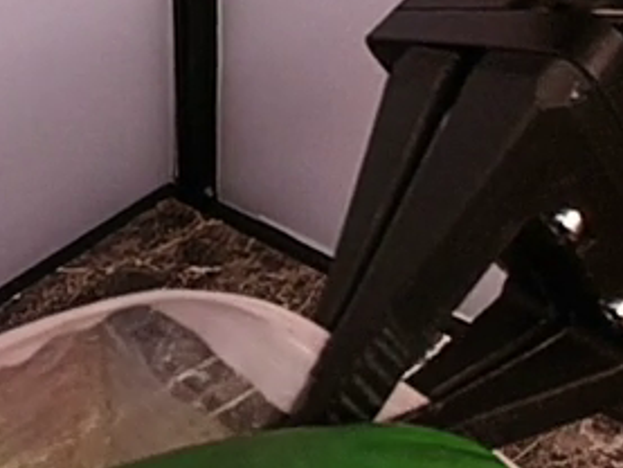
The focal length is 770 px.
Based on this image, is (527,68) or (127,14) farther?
(127,14)

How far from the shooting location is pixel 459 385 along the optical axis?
0.14 metres

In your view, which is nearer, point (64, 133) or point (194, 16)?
point (64, 133)

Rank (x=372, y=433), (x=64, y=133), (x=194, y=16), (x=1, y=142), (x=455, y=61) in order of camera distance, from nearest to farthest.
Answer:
(x=372, y=433), (x=455, y=61), (x=1, y=142), (x=64, y=133), (x=194, y=16)

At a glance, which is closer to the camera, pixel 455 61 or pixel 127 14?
pixel 455 61

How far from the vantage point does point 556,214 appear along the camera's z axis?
0.358 ft

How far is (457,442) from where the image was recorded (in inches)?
4.00

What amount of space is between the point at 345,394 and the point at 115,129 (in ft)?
1.96

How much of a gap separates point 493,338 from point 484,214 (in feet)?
0.14

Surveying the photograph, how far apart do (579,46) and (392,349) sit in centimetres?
5.2

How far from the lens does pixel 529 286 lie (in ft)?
0.46

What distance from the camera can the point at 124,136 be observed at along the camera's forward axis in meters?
0.69

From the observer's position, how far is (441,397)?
0.439 feet

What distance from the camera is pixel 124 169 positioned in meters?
0.70

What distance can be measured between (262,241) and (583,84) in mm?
585

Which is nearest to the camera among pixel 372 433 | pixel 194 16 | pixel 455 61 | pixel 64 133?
pixel 372 433

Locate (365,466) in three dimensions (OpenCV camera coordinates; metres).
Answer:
(0.007, 0.028, 0.090)

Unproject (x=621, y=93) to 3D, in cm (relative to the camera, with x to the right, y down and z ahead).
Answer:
(4.4, -1.9, 10.2)

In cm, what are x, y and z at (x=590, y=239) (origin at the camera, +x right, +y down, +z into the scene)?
(4.2, 0.1, 11.1)

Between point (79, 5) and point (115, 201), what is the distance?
0.20 m

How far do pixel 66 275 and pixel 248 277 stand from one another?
5.97 inches

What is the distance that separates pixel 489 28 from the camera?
120mm

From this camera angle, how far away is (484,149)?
0.11 metres
